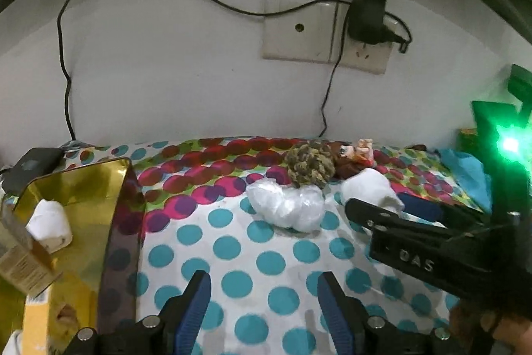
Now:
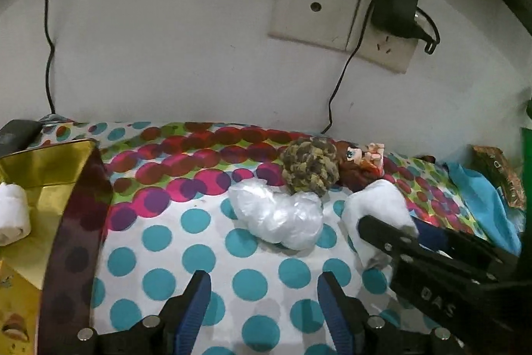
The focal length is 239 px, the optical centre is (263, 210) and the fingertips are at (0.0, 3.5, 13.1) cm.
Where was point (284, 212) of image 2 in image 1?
[292, 201]
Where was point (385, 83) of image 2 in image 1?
[369, 85]
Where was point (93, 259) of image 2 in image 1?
[134, 257]
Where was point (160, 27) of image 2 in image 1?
[167, 57]
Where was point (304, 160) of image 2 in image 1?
[304, 159]
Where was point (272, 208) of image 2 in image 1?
[282, 199]
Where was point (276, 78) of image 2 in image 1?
[273, 93]
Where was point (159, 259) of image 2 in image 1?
[193, 250]
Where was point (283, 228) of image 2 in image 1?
[293, 214]
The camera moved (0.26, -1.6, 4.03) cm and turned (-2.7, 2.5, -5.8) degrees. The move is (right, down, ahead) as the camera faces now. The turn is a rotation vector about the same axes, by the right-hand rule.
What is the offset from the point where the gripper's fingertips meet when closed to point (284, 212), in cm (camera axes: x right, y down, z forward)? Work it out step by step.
Match in image 1: (292, 201)
Lens distortion: small
With the camera's turn undone = (292, 201) rotated by (2.7, -2.5, 5.8) degrees = (283, 192)
Disparity in y = 192 − 212 = -20 px
Pixels from centre = 192 − 210 = -18 px
Depth = (focal length × move down − pixels from centre × move ahead) ÷ disparity = (239 × (-1.6) − (-18) × 4.03) ÷ (-20) = (-382.4 − (-72.54)) ÷ (-20) = -309.86 ÷ (-20) = 15.5 cm
Right of the camera = (x − centre x) × depth ÷ focal length = (284 − 263) × 15.5 ÷ 239 = 1.4 cm
Down from the camera = (y − centre y) × depth ÷ focal length = (212 − 210) × 15.5 ÷ 239 = 0.1 cm
From the fingertips = (right, down, depth) − fingertips = (1.4, 0.1, 15.5) − (0.0, 3.5, 13.1) = (1.4, -3.4, 2.4) cm
Would closing now pinch that exact spot? no
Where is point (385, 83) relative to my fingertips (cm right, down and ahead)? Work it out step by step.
Match in image 1: (369, 85)
Lens distortion: too large to triangulate
Estimated depth ≈ 23.3 cm
Right of the camera ≈ 15.0 cm
Down from the camera ≈ -15.5 cm
From the fingertips = (right, down, depth) − fingertips = (15.0, -15.5, 23.3) − (0.0, 3.5, 13.1) = (15.0, -19.0, 10.2) cm
Would closing now pinch that exact spot? no
